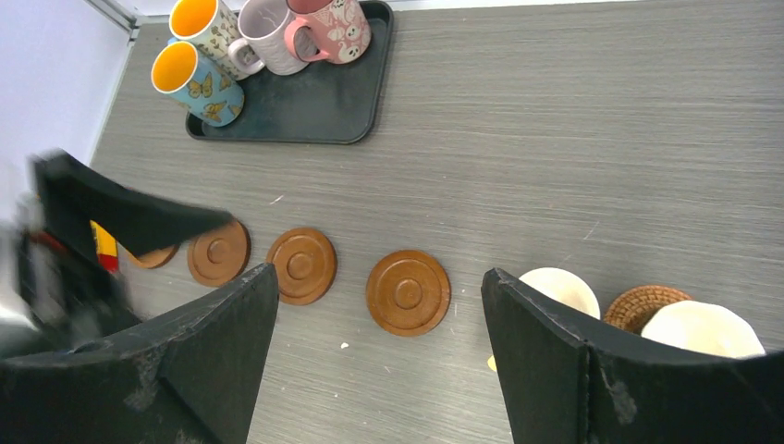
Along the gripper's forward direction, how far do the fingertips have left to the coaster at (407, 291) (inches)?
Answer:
~7 inches
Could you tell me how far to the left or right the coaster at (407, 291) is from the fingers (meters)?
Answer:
right 0.03 meters
